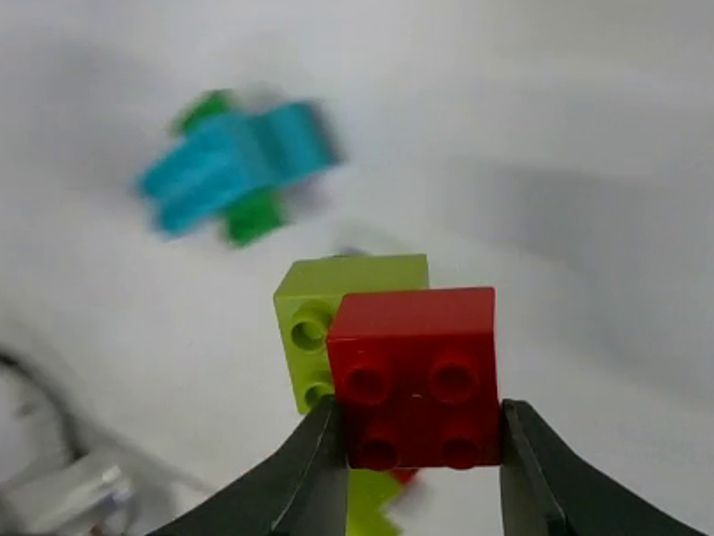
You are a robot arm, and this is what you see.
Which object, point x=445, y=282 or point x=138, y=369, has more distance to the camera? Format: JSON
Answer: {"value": "point x=138, y=369"}
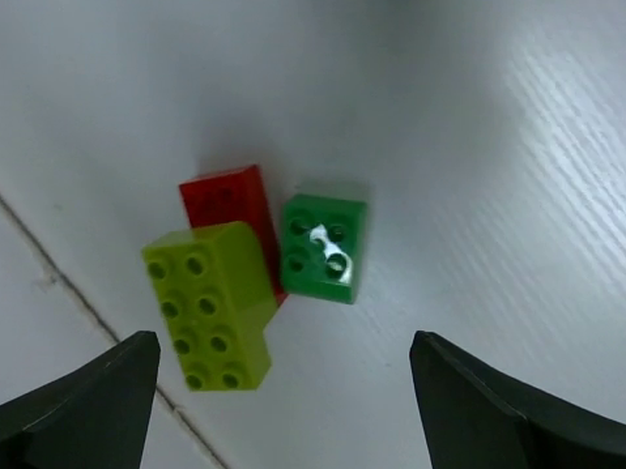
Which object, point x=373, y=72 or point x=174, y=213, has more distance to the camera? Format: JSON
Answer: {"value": "point x=174, y=213"}
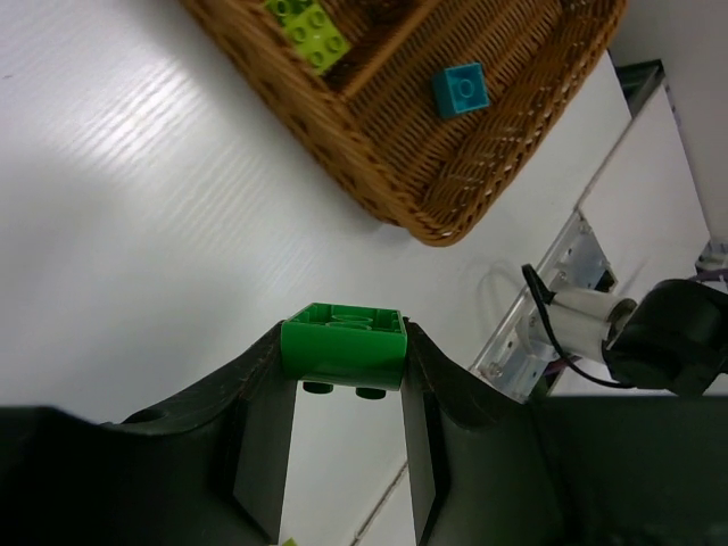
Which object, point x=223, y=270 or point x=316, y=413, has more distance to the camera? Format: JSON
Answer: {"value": "point x=316, y=413"}
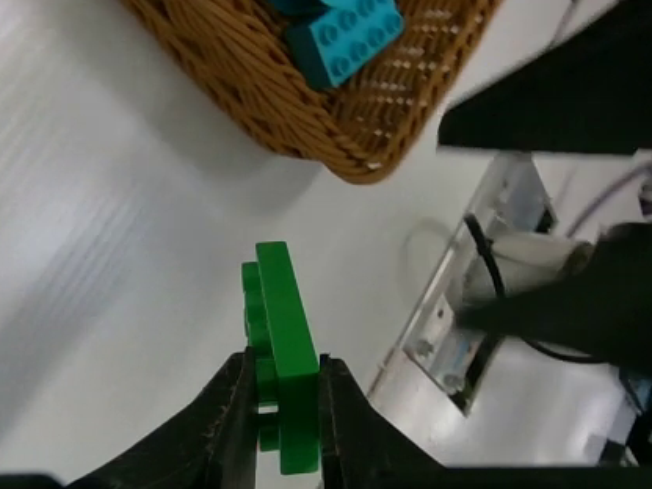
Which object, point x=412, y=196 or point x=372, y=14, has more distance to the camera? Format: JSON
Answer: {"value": "point x=412, y=196"}
